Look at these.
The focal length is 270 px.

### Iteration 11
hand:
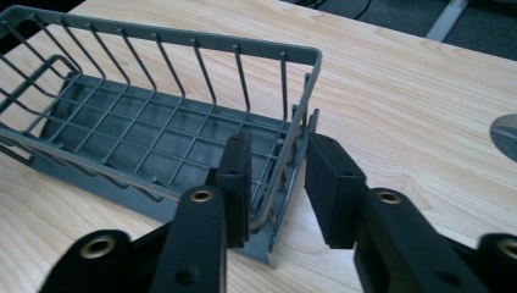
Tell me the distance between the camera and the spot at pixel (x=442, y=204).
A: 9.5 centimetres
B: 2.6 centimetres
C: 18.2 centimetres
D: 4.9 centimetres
C

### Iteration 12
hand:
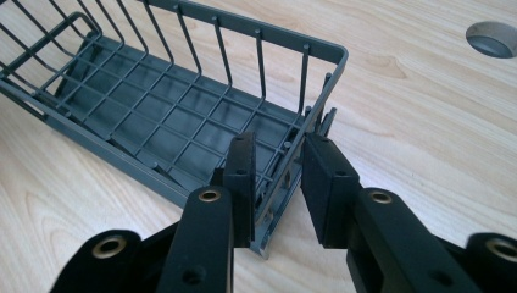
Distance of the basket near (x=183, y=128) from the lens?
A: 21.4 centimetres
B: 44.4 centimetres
A
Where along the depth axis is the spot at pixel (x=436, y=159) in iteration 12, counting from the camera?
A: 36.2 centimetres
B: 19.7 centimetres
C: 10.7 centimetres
B
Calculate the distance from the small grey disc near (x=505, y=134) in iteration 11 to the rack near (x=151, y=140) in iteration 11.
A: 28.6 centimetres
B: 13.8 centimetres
A
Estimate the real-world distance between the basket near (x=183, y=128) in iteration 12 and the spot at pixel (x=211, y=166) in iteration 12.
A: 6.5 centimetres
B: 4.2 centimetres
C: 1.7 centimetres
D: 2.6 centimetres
B
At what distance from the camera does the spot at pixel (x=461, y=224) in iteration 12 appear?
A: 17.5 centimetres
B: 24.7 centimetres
A
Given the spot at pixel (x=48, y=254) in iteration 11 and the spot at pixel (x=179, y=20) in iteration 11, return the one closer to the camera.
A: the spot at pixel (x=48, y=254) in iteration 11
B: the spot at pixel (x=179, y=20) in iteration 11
A
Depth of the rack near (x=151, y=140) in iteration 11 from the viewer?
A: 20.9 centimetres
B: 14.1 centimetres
A
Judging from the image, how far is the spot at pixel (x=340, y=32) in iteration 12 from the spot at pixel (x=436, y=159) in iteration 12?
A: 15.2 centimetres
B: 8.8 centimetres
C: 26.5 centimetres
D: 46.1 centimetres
A
